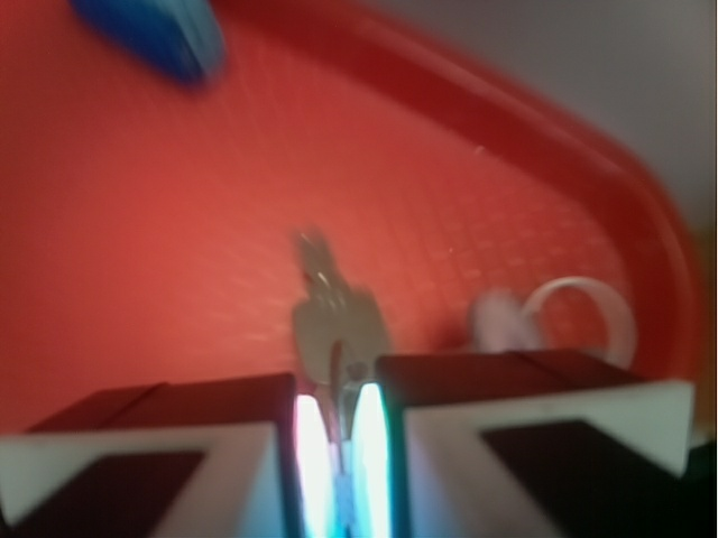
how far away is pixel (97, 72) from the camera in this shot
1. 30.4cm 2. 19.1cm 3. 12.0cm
3
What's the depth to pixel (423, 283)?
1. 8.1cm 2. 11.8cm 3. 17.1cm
2
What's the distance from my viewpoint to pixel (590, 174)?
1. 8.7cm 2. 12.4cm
2
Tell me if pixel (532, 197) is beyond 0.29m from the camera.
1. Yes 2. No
2
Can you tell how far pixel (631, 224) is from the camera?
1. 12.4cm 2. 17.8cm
1
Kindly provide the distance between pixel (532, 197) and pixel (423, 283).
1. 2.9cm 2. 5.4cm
2
